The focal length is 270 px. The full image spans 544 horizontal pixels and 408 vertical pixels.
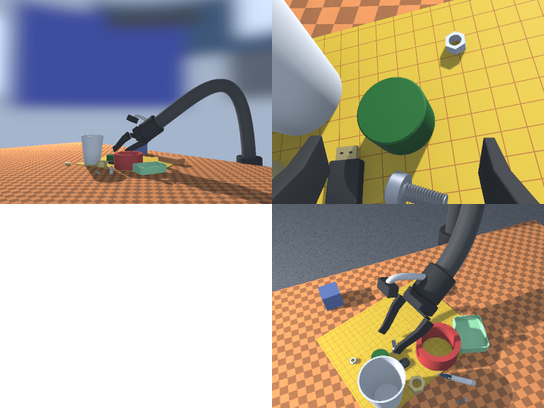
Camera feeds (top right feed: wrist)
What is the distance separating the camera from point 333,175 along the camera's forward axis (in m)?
0.163

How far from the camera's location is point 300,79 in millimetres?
153

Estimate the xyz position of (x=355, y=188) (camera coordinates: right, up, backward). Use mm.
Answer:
(-30, -50, -155)

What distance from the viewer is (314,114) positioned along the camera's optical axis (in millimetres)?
177

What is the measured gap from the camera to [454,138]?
15.9 centimetres

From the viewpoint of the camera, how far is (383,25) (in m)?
0.214

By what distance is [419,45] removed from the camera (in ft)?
0.641

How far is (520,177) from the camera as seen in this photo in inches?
5.46

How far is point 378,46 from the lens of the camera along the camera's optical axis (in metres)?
0.206

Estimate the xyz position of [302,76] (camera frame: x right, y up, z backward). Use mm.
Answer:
(-58, 14, -154)

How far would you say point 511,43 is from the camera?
0.174 m
